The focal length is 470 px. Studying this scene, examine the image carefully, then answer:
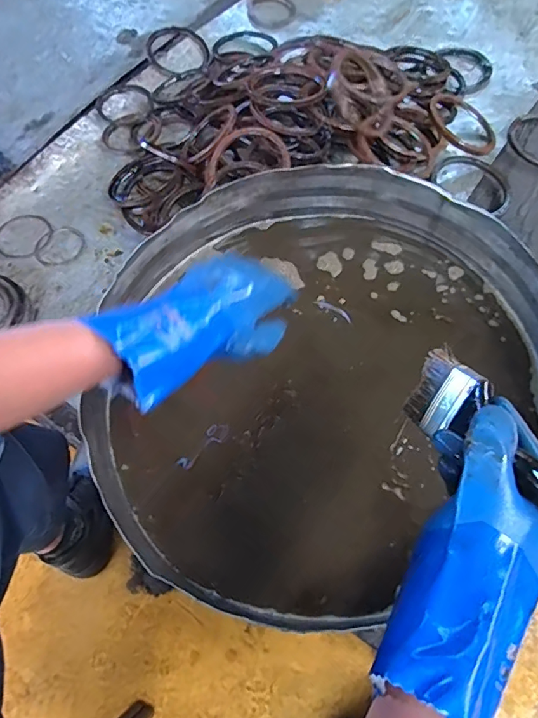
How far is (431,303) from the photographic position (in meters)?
0.64

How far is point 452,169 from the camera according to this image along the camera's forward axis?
1.08 m

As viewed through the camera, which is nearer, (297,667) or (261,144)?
(297,667)

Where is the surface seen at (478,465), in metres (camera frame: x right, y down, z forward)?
(0.143, 0.072, 0.325)

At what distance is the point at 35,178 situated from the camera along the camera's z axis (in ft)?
3.65

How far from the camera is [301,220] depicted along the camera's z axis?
71.0 cm

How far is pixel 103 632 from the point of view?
75.2cm

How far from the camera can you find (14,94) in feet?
4.28

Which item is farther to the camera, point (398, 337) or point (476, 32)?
point (476, 32)

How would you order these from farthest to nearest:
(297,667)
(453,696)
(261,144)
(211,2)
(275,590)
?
(211,2), (261,144), (297,667), (275,590), (453,696)

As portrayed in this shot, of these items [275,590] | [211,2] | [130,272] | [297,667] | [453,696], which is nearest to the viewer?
[453,696]

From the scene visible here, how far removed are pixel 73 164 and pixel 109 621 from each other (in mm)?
985

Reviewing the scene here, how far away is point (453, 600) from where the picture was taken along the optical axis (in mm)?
279

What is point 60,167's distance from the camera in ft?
3.70

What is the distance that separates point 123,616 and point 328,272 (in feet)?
2.06

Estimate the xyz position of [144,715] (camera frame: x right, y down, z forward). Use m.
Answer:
(-0.185, 0.529, 0.702)

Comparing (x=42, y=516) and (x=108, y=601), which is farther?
(x=108, y=601)

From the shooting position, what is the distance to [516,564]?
0.29 m

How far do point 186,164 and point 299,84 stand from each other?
326 millimetres

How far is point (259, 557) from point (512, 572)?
31.5 cm

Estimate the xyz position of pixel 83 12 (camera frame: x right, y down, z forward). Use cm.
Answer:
(-58.1, -108.4, 148.7)

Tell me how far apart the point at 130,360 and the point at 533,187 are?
107.6cm

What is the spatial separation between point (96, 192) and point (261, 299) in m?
0.84
